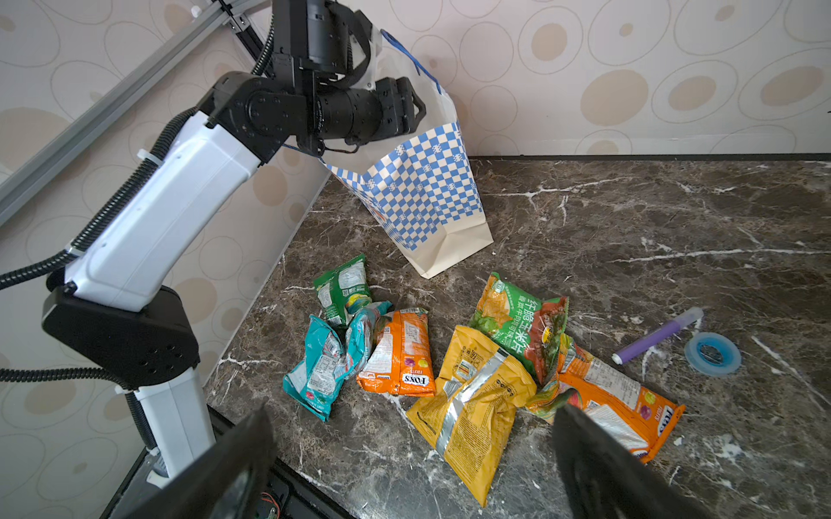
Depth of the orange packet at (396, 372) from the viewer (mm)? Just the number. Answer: 476
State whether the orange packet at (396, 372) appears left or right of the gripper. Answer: left
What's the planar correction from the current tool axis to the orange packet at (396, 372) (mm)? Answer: left by 31, then down by 281
